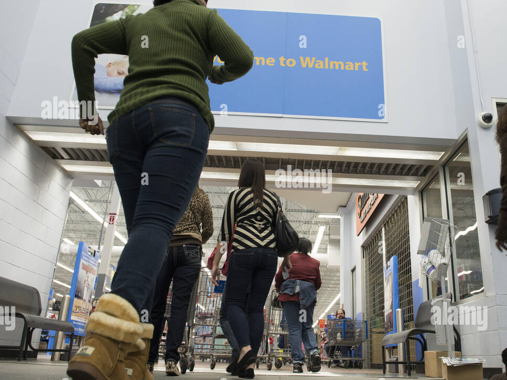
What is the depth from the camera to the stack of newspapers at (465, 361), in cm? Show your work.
Edges: (441, 360), (483, 362)
Physical size parallel to the image plane ≈ 38.3 cm
Size in the image = √((483 - 441)² + (362 - 360)²) = 42 px
Focal length ≈ 430 px
Distance from the camera = focal length × physical size / size in the image = 430 × 38.3 / 42 = 392.1 cm
